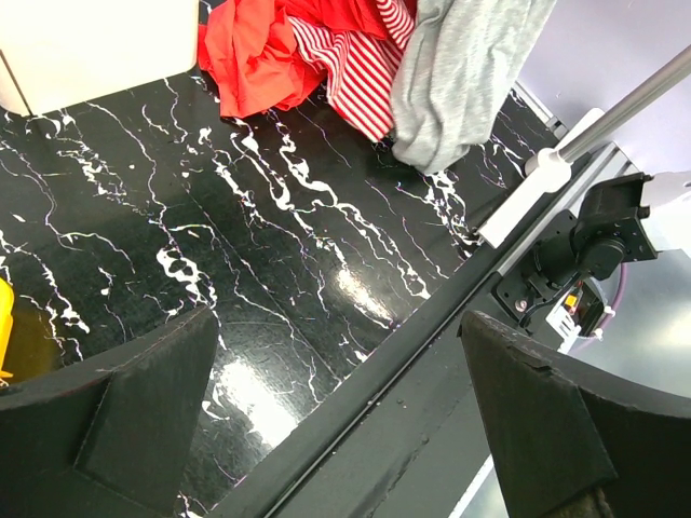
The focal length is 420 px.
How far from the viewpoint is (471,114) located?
17.55 inches

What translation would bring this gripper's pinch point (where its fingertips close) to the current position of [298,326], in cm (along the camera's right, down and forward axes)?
(-4.5, 4.2, 25.7)

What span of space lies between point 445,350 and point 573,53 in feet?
1.75

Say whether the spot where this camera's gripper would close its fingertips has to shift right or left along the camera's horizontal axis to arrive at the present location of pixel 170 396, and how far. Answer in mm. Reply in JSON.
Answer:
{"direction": "left", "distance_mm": 44}

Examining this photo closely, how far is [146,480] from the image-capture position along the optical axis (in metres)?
0.10

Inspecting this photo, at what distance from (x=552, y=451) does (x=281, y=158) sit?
42.6 cm

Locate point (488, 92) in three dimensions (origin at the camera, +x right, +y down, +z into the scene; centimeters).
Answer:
(14.5, -17.5, 42.8)

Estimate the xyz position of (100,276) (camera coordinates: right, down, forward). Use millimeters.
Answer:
(-213, 12, 361)

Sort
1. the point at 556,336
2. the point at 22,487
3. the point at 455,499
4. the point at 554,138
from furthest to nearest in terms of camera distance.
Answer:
the point at 554,138, the point at 556,336, the point at 455,499, the point at 22,487

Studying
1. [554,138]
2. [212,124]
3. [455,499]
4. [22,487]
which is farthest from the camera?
[554,138]

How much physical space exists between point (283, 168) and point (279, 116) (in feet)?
0.23

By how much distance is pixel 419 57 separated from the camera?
43.8 cm

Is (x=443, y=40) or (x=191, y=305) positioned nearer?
(x=191, y=305)

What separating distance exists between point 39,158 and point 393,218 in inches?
13.94

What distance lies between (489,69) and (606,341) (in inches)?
14.51

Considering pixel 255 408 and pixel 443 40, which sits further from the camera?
pixel 443 40

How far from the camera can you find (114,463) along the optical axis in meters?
0.08

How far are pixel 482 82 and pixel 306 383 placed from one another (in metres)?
0.35

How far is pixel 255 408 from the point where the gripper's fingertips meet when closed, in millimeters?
256

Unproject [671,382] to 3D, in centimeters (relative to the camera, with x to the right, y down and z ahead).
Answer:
(42.8, 15.8, 54.9)

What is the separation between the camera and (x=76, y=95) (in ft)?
1.31

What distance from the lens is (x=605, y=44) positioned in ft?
2.04

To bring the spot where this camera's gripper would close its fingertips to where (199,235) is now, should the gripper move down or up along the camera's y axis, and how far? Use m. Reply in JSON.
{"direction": "up", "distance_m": 0.045}

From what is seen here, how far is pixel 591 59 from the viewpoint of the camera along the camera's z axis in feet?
2.12

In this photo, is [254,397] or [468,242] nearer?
[254,397]

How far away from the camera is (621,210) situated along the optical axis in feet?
1.33

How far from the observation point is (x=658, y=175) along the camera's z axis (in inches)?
16.05
